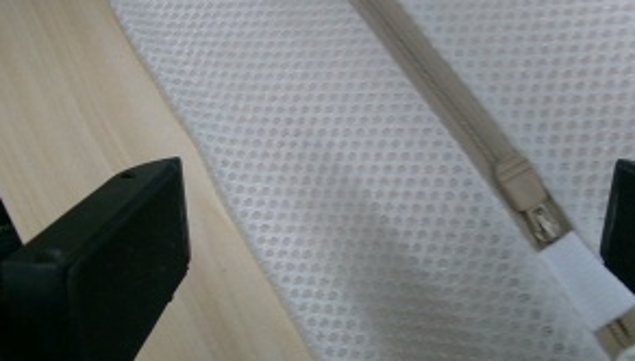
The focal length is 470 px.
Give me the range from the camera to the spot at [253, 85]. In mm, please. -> 169 mm
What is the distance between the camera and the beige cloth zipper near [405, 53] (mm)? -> 154 mm
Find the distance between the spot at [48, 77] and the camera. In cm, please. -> 19.2 cm
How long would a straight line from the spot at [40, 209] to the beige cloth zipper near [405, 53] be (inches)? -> 5.7 in
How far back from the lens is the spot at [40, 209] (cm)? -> 18.4 cm
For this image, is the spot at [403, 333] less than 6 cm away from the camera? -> No
